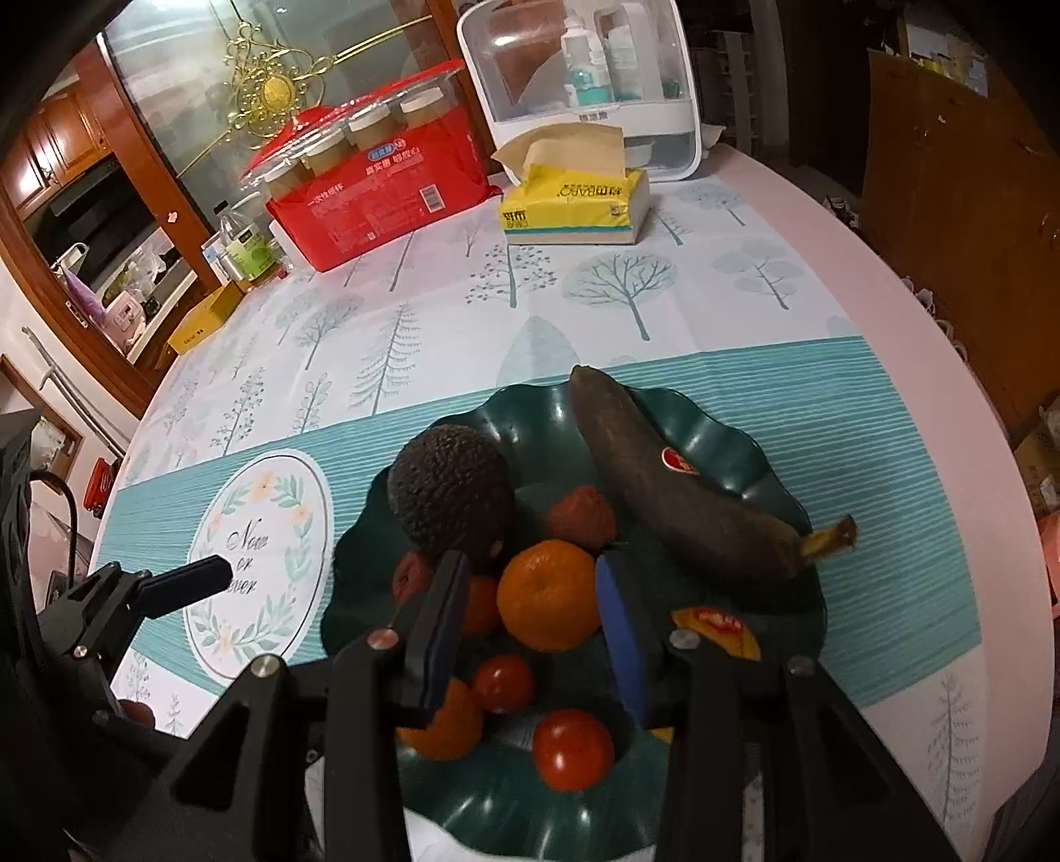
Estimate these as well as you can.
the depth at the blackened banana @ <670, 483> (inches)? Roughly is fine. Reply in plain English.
The blackened banana @ <670, 483> lies at roughly 7 inches from the camera.
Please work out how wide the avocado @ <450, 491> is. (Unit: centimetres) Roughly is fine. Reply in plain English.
A gripper closing on the avocado @ <450, 491> needs an opening of about 6 centimetres.
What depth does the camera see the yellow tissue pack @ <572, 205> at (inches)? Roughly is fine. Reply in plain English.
The distance between the lens and the yellow tissue pack @ <572, 205> is 12 inches.
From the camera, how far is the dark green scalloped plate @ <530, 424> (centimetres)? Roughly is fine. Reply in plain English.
The dark green scalloped plate @ <530, 424> sits 22 centimetres from the camera.
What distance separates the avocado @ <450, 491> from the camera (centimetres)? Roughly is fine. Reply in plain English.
The camera is separated from the avocado @ <450, 491> by 17 centimetres.
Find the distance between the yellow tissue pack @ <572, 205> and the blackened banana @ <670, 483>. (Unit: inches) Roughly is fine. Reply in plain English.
The yellow tissue pack @ <572, 205> and the blackened banana @ <670, 483> sit about 11 inches from each other.
